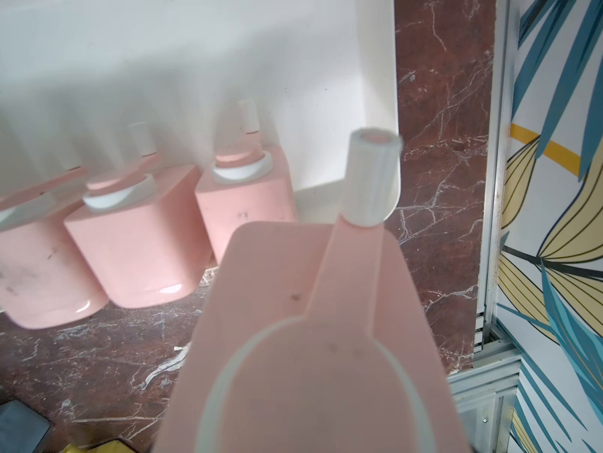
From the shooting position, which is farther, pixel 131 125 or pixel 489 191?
pixel 489 191

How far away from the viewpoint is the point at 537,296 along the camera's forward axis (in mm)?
309

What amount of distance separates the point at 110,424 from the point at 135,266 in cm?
31.2

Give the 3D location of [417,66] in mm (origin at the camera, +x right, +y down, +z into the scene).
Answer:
(91, -117, 196)

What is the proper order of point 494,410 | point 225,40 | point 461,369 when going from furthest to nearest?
1. point 494,410
2. point 461,369
3. point 225,40

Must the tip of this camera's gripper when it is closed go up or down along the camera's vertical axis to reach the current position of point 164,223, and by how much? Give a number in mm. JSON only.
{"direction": "up", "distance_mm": 51}

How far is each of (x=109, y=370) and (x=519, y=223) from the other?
505mm

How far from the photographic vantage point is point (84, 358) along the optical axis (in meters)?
0.279

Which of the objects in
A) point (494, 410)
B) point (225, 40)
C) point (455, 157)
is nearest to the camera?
point (225, 40)

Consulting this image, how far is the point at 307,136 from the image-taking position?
20.6 cm

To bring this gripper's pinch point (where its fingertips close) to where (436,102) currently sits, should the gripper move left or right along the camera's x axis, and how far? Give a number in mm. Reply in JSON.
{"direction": "right", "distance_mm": 111}

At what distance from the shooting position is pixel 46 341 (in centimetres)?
26.4

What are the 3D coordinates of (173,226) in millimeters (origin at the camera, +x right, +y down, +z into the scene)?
(-72, 0, 145)

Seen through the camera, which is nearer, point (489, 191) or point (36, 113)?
point (36, 113)

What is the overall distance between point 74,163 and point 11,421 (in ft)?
0.966

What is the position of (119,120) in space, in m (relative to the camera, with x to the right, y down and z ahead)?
(-0.131, -0.071, 0.185)

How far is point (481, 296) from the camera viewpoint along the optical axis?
335 mm

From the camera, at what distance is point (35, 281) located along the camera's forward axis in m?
0.146

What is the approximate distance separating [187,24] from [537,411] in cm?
60.4

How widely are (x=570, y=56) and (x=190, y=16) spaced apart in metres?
0.298

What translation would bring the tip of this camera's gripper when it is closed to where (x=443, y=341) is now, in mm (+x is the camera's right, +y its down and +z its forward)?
(188, 94, 243)

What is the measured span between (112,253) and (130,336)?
0.579 ft

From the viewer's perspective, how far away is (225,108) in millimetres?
190

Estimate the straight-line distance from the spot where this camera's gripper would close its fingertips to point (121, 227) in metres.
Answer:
0.118

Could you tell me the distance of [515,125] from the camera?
0.273 metres

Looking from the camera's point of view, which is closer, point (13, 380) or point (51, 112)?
point (51, 112)

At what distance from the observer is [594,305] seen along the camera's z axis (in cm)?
24.2
